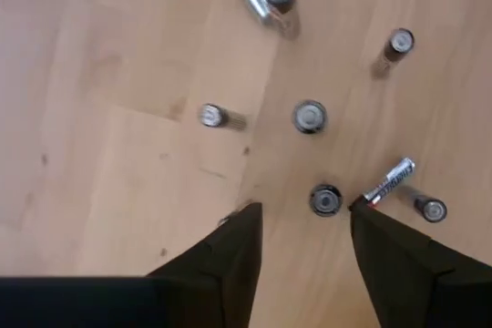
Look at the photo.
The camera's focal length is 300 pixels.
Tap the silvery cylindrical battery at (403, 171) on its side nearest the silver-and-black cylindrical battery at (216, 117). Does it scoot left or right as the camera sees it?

right

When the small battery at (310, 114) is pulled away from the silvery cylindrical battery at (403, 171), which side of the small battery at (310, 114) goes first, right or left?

left

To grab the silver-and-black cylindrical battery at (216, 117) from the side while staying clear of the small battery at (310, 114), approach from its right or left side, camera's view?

left

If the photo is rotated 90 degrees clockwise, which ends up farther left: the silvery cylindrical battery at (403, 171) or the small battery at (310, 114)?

the silvery cylindrical battery

